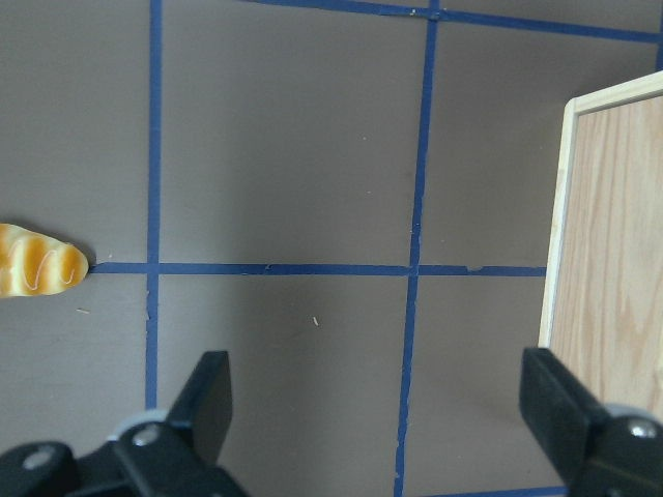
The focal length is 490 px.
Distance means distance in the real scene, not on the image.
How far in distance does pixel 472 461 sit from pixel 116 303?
1.273ft

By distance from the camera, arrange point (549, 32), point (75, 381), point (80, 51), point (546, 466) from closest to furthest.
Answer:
point (80, 51), point (75, 381), point (549, 32), point (546, 466)

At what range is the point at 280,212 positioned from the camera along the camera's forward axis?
0.45 metres

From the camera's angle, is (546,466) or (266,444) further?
(546,466)

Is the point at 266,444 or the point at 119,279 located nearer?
the point at 119,279

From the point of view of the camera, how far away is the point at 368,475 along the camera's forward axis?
19.34 inches

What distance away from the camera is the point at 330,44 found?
436 millimetres

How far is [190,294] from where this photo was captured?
17.44 inches

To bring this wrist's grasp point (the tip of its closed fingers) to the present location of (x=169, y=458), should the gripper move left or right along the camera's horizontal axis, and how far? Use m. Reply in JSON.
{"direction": "left", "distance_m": 0.044}

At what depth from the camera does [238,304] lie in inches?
17.75

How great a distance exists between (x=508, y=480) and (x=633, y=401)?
198mm

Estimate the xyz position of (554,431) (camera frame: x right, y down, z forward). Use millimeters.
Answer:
(54, 47, 122)

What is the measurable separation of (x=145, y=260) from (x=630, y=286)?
40.7 cm

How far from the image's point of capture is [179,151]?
1.401ft

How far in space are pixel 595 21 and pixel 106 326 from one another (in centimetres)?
54.5

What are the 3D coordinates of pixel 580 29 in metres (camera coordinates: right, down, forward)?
(0.233, -0.211, 0.468)

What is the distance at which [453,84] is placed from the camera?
17.98 inches

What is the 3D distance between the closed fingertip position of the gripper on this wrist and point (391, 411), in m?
0.35

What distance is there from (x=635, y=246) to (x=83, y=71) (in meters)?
0.47

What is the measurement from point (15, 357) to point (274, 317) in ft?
0.75

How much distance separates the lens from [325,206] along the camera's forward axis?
0.45 metres

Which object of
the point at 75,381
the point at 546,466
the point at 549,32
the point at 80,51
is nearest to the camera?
the point at 80,51

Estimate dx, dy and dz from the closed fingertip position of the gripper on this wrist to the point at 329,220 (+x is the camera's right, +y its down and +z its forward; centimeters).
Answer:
(-2.1, -6.4, 29.5)

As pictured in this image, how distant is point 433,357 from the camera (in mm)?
486

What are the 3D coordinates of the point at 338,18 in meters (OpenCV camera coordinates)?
(-0.002, -0.205, 0.434)

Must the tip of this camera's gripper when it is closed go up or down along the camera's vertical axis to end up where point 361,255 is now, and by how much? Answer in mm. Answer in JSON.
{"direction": "up", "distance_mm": 31}
